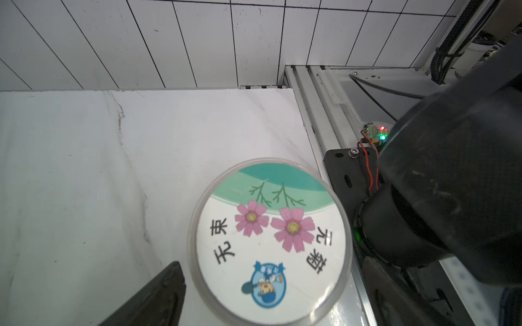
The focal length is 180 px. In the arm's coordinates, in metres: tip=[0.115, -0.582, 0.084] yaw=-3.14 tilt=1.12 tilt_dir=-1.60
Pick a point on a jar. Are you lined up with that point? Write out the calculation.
Jar: pixel (268, 239)
Going straight down, the gripper lands at: (270, 267)
Error right in the image: about -0.002 m
Error up in the image: about 0.008 m
Image right, in the arm's axes = (cos(yaw), sin(yaw)) = (cos(-3.14), sin(-3.14)) = (-1.000, -0.002)
Image up, in the arm's axes = (-sin(yaw), cos(yaw)) = (0.002, -1.000)
Move = error right * image right + error up * image up = -0.002 * (-1.000, -0.002) + 0.008 * (0.002, -1.000) = (0.002, -0.008) m
New position = tip + move = (0.115, -0.582) + (0.002, -0.008) = (0.117, -0.590) m
Length of the move = sqrt(0.002^2 + (-0.008)^2) = 0.008 m
Lined up (within 0.02 m)? 0.008 < 0.02, so yes
